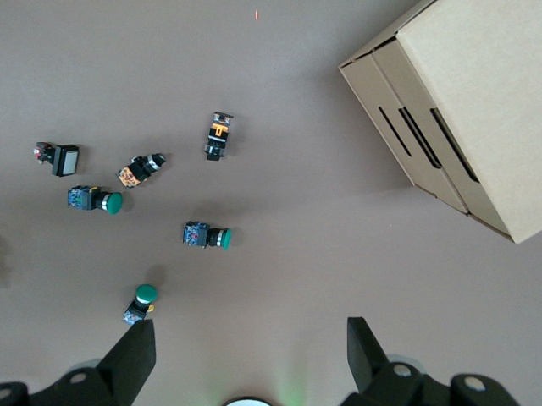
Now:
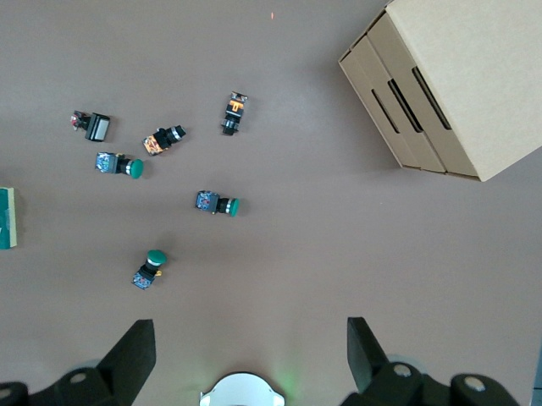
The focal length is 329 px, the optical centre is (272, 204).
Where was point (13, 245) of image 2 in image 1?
out of view
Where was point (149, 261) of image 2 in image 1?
[139, 299]
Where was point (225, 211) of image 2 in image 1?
[216, 244]
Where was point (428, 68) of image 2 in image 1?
[451, 110]
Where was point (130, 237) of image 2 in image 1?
[117, 272]
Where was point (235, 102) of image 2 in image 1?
[218, 125]
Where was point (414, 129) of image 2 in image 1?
[431, 163]
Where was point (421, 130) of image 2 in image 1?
[439, 166]
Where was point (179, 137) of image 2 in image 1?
[158, 166]
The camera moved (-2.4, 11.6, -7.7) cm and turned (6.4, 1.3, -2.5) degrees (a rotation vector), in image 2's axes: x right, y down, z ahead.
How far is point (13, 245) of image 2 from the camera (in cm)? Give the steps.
In image 1: out of view, so can't triangulate
Depth by eye: about 65.0 cm
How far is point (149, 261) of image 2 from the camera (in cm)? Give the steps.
In image 1: (139, 299)
Lens distortion: small
Without the rotation = (139, 299) rotated by (-6.4, -1.3, 2.5) degrees = (120, 335)
Parallax in y = 335 - 261 = 74 px
Pixels from centre = 335 - 204 = 131 px
Depth = (focal length * move down - pixels from centre * move ahead) / parallax = (329 * 11.6 - 131 * (-7.7)) / 74 = (3816.4 - (-1008.7)) / 74 = 4825.1 / 74 = 65.2 cm
